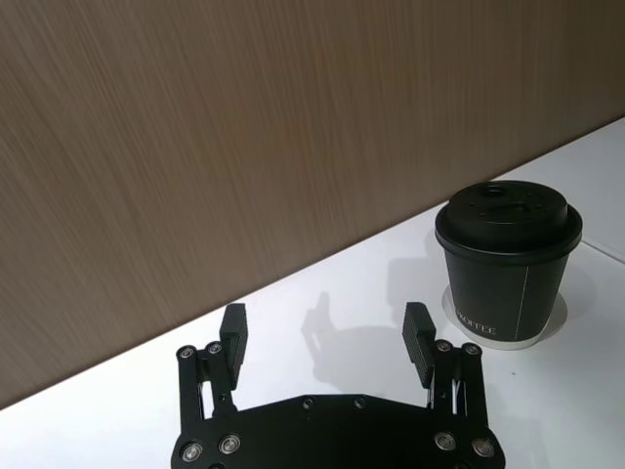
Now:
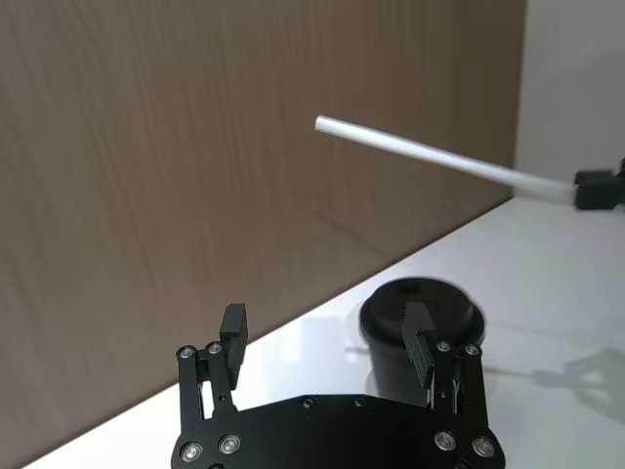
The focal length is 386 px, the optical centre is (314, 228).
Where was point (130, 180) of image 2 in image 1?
[182, 116]
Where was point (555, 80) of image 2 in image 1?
out of view
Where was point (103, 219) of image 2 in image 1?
[159, 155]
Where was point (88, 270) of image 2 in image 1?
[149, 203]
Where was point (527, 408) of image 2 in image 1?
[583, 347]
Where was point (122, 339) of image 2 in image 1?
[182, 269]
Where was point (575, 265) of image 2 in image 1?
out of view
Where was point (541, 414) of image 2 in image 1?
[598, 353]
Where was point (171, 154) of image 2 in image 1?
[220, 90]
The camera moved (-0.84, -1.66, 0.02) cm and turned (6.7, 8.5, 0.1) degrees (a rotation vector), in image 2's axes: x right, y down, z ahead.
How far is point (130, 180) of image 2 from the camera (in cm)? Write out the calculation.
Match in image 1: (182, 116)
Lens distortion: small
Corrected for the turn = (182, 116) rotated by (-6.7, -8.5, -0.1) degrees = (119, 158)
Shift in y = 158 - 180 = -22 px
Pixels from centre = 158 - 228 = -70 px
Depth = (focal length × move down - pixels from centre × move ahead) / shift = (386 × (-1.66) - (-70) × 0.02) / (-22) = (-640.76 - (-1.4)) / (-22) = -639.36 / (-22) = 29.1 cm
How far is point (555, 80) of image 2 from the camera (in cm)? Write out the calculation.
Match in image 1: out of view, so can't triangulate
Estimated depth ≈ 61.2 cm
